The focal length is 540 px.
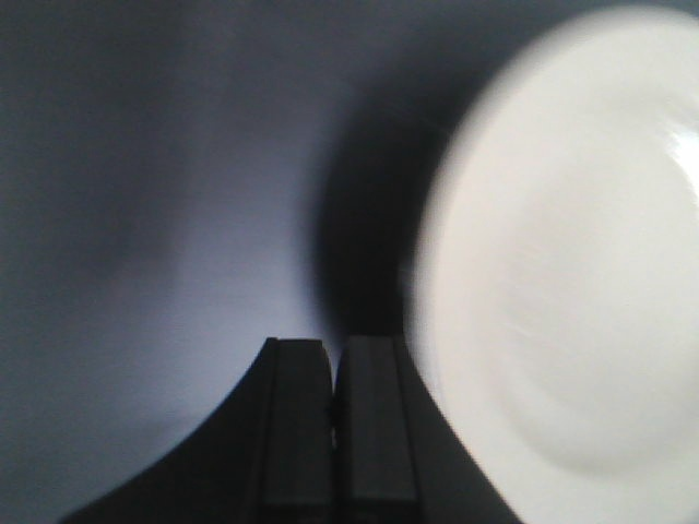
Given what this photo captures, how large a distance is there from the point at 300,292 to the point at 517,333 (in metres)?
0.087

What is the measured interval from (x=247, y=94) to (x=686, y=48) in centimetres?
18.3

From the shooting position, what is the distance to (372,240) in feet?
0.737

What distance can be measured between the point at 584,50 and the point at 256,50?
0.127 m

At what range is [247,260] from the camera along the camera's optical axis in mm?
207

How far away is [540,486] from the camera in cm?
20.5

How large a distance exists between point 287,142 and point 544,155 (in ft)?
0.339

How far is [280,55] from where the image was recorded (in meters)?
0.210

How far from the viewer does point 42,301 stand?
183 mm

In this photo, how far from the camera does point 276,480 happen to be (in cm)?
6.9

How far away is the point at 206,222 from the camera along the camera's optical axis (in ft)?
0.661

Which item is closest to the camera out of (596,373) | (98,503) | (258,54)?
(98,503)

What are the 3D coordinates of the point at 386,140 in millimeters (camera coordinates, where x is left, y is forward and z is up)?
(-21, 226, 41)

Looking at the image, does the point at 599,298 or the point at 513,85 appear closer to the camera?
the point at 513,85

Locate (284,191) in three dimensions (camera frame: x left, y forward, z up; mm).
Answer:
(20, 211, 18)

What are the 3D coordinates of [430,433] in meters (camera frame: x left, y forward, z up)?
(-0.014, 0.080, -0.029)

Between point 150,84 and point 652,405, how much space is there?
0.247 metres

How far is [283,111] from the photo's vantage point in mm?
211

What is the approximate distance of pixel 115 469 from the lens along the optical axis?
0.629 ft

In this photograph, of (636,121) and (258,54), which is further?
(636,121)

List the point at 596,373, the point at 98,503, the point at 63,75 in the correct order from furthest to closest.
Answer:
the point at 596,373 → the point at 63,75 → the point at 98,503

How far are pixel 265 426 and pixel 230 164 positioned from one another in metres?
0.140

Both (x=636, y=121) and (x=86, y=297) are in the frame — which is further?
(x=636, y=121)
